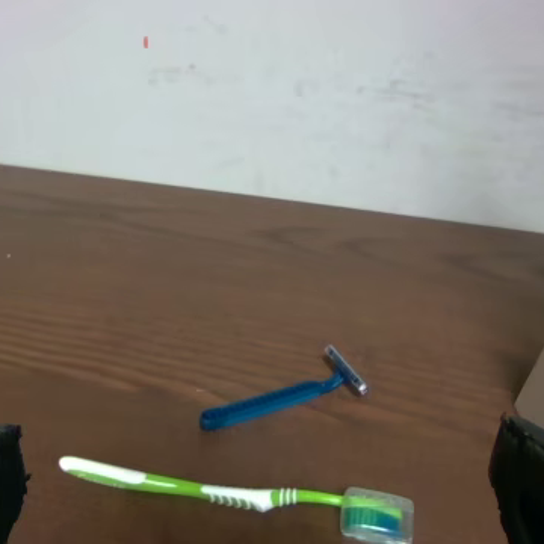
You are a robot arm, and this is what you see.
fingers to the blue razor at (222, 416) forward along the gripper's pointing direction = 16.6 cm
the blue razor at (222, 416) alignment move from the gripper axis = Left: 1.5 cm / down: 14.4 cm
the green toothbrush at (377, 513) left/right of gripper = Right
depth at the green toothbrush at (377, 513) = 25.2 cm
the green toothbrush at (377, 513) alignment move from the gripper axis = Right: 6.8 cm / down: 15.0 cm
